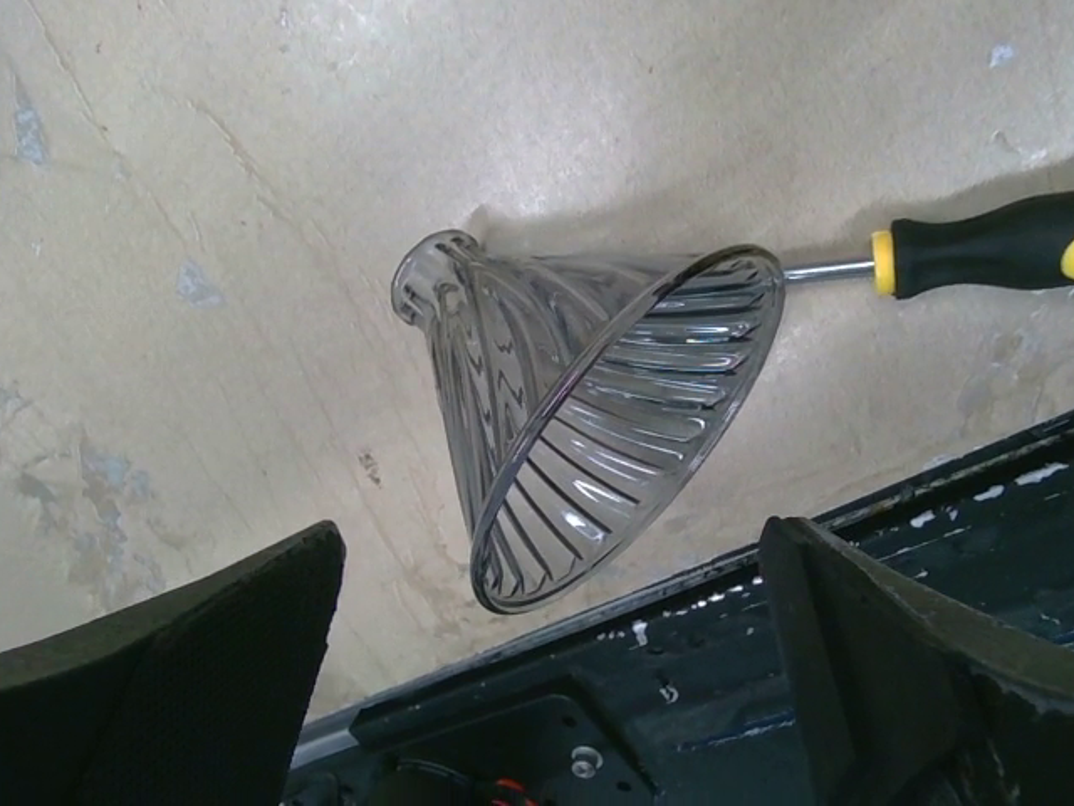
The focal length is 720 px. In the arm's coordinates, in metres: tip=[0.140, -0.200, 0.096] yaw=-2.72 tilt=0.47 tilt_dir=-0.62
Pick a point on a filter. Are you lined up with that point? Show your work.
Filter: at (653, 373)
Going straight down, the gripper lands at: (639, 383)
Error right in the image ≈ 0.004 m
Error up in the image ≈ 0.004 m
Image right, in the arm's axes = (cos(yaw), sin(yaw)) = (cos(-2.72), sin(-2.72)) = (-0.912, -0.409)
Image up, in the arm's axes = (-sin(yaw), cos(yaw)) = (0.409, -0.912)
Move = error right * image right + error up * image up = 0.004 * (-0.912, -0.409) + 0.004 * (0.409, -0.912) = (-0.002, -0.005) m
Target = tip + move = (0.140, -0.200) + (-0.002, -0.005) = (0.138, -0.205) m
Length of the move = sqrt((-0.002)^2 + (-0.005)^2) = 0.005 m
Lined up (within 0.02 m)? 0.005 < 0.02, so yes
